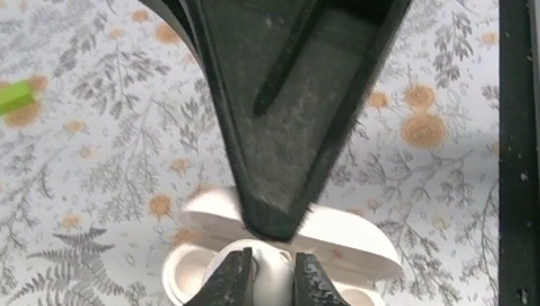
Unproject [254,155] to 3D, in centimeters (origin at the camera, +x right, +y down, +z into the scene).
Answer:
(-0.4, 0.1, 15.2)

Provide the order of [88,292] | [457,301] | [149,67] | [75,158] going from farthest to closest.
[149,67], [75,158], [88,292], [457,301]

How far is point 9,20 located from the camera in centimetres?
70.7

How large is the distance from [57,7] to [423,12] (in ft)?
1.429

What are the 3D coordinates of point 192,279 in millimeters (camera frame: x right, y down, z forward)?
(-23, 37, 165)

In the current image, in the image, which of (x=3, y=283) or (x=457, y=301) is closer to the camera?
(x=457, y=301)

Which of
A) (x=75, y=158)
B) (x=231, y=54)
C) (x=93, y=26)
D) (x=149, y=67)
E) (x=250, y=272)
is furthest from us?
(x=93, y=26)

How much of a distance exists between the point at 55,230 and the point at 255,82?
0.393m

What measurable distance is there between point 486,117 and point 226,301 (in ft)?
1.469

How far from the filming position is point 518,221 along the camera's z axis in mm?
442

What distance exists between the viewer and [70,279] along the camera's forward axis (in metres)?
0.461

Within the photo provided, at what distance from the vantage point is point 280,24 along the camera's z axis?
163 mm

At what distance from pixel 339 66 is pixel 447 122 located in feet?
1.216

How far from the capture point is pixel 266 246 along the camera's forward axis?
0.149m

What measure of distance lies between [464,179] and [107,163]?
12.66 inches

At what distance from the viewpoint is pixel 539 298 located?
1.336 feet

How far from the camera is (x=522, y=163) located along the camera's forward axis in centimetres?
47.2

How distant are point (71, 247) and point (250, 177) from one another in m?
0.375

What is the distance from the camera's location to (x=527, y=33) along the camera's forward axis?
0.568m

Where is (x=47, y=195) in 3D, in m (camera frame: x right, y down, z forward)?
(-0.205, 0.039, 0.522)

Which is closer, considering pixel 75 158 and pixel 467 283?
pixel 467 283

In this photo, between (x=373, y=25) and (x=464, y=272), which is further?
(x=464, y=272)

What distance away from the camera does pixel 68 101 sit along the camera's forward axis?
59.7 centimetres
